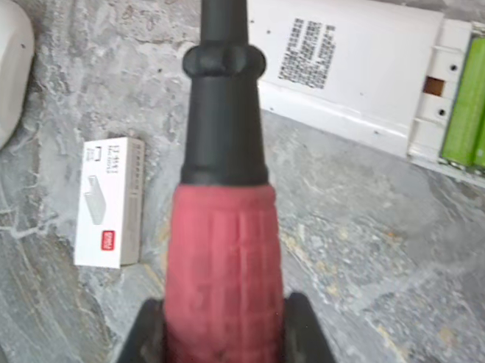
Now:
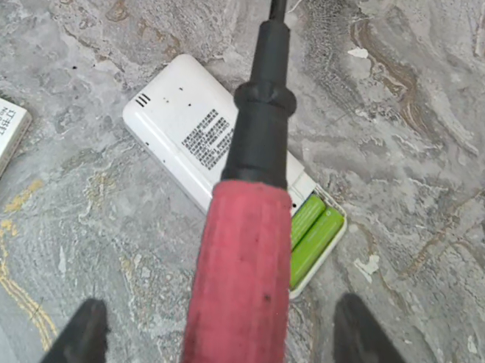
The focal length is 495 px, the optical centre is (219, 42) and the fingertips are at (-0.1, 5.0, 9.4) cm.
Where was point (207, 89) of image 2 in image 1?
[282, 2]
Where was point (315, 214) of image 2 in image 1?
out of view
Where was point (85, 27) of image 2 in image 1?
[153, 26]
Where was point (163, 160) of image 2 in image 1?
[273, 109]
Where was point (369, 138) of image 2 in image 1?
out of view
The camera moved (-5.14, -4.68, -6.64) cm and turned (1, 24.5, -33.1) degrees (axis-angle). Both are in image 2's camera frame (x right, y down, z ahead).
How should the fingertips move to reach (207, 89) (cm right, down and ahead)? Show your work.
Same point in image 1: (282, 2)
Lens distortion: small
Without the rotation = (282, 2) rotated by (-1, -24.5, 33.1) degrees = (88, -10)
Disparity in x = 88 - 207 = -119 px
Pixels from centre = 88 - 219 = -131 px
Depth = (focal length * move right - pixels from centre * move ahead) / disparity = (495 * (-5.14) - (-131) * (-6.64)) / (-119) = (-2544.3 - 869.84) / (-119) = -3414.14 / (-119) = 28.7 cm
Right of the camera = (x - centre x) * depth / focal length = (207 - 219) * 28.7 / 495 = -0.7 cm
Down from the camera = (y - centre y) * depth / focal length = (89 - 42) * 28.7 / 495 = 2.7 cm
Offset = (right, down, depth) - fingertips = (-0.7, 2.7, 28.7) - (-0.1, 5.0, 9.4) = (-0.6, -2.3, 19.3) cm
If I closed now, would that point be between the fingertips? no
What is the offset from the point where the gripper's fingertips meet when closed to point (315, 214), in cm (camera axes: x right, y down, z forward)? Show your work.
Same point in image 1: out of view, so can't triangulate
Estimated depth ~ 26.0 cm
Right of the camera ~ 5.1 cm
Down from the camera ~ 8.5 cm
Offset = (right, down, depth) - fingertips = (5.1, 8.5, 26.0) - (-0.1, 5.0, 9.4) = (5.2, 3.5, 16.6) cm
If I closed now, would that point be between the fingertips? no
